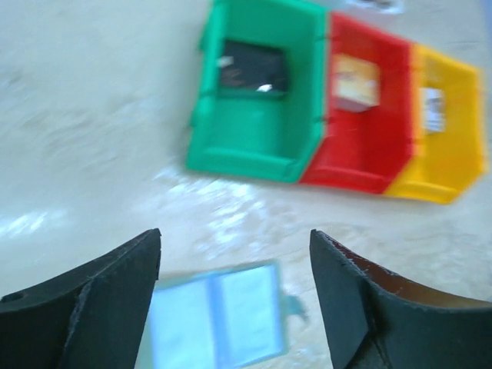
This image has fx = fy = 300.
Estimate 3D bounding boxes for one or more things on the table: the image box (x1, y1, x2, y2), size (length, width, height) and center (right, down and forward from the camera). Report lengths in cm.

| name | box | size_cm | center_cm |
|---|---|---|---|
| red plastic bin | [301, 12, 414, 194] | [17.6, 11.8, 8.1] | [12.5, -8.4, 35.2] |

